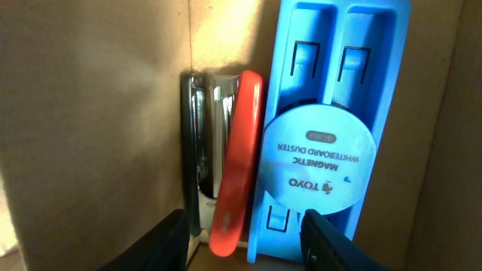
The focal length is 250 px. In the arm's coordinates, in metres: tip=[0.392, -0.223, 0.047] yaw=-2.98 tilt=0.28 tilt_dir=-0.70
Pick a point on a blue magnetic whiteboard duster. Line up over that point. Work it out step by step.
Blue magnetic whiteboard duster: pixel (329, 113)
Spot straight below the gripper: (251, 188)
Gap right in the image ≈ 0.033 m
Gap up in the image ≈ 0.041 m
Image right, in the arm's axes = (cos(yaw), sin(yaw)) = (cos(-2.98), sin(-2.98)) = (-0.987, -0.161)
Image up, in the arm's axes = (-sin(yaw), cos(yaw)) = (0.161, -0.987)
Move = gap right · image right + gap up · image up = 0.033 · (-0.987, -0.161) + 0.041 · (0.161, -0.987) = (-0.026, -0.046) m
New position = tip + move = (0.392, -0.223) + (-0.026, -0.046) = (0.366, -0.269) m
Length of the move = √((-0.026)² + (-0.046)²) = 0.053 m
Lined up to begin with (within 0.02 m)? 0.053 ≥ 0.02, so no
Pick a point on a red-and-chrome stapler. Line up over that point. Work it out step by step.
Red-and-chrome stapler: pixel (228, 169)
Spot straight below the gripper: (251, 188)
Gap right in the image ≈ -0.012 m
Gap up in the image ≈ 0.009 m
Image right, in the arm's axes = (cos(yaw), sin(yaw)) = (cos(-2.98), sin(-2.98)) = (-0.987, -0.161)
Image up, in the arm's axes = (-sin(yaw), cos(yaw)) = (0.161, -0.987)
Move = gap right · image right + gap up · image up = -0.012 · (-0.987, -0.161) + 0.009 · (0.161, -0.987) = (0.013, -0.007) m
New position = tip + move = (0.392, -0.223) + (0.013, -0.007) = (0.405, -0.230) m
Length of the move = √(0.013² + (-0.007)²) = 0.015 m
Lined up to begin with (within 0.02 m)? 0.015 < 0.02, so yes
